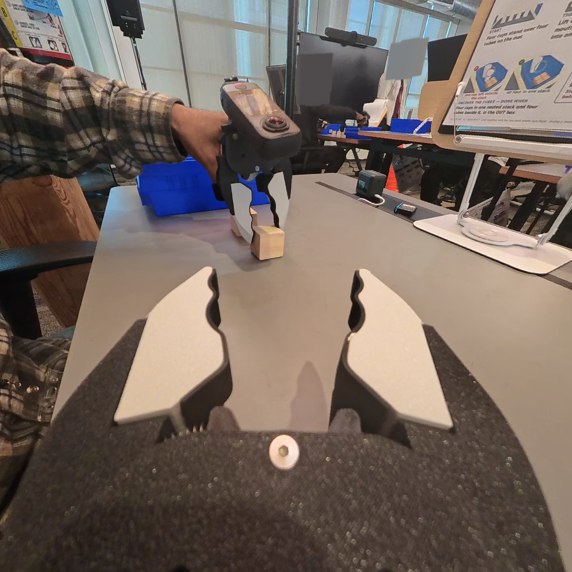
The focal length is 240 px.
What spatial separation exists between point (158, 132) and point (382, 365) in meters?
0.364

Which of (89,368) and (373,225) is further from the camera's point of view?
(373,225)

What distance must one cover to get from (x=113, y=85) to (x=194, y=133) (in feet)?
0.346

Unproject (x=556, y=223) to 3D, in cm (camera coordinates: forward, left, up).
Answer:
(38.5, -43.4, 10.0)

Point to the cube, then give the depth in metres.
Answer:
(268, 246), 0.350 metres

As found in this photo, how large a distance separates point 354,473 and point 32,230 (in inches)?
36.21

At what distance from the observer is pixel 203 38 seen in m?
3.892

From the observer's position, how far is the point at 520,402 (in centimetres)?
19.1

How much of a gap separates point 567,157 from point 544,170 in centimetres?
140.5

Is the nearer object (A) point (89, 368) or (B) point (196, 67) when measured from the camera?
(A) point (89, 368)

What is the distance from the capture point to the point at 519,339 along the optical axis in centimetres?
24.8

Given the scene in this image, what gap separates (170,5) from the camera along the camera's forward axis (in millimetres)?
3557

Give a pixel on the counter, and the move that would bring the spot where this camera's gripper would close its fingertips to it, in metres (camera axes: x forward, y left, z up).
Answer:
(456, 304), offset (0.149, -0.208, -0.032)

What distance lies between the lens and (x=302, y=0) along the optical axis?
13.228 ft

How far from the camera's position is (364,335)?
83 millimetres

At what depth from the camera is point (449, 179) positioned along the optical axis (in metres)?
2.208

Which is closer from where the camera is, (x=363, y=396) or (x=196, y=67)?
(x=363, y=396)

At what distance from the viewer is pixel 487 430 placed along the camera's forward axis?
0.057m

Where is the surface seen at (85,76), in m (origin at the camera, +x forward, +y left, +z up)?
(0.278, 0.231, 0.243)
